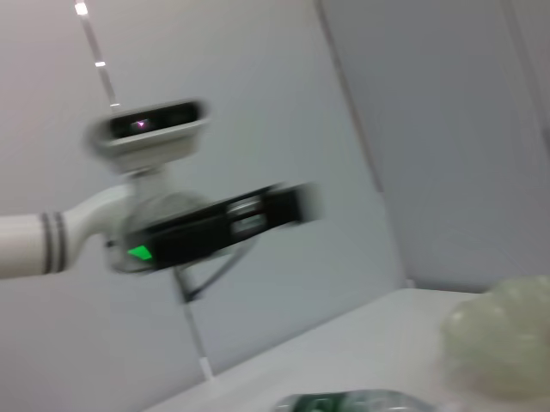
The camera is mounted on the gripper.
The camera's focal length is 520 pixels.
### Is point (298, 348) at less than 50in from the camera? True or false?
true

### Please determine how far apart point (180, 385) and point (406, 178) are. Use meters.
0.510m

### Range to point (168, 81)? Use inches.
34.0in

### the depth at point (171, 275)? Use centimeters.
84.8cm

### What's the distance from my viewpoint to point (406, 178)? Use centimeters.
89.7cm

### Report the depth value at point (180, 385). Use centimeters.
84.1cm

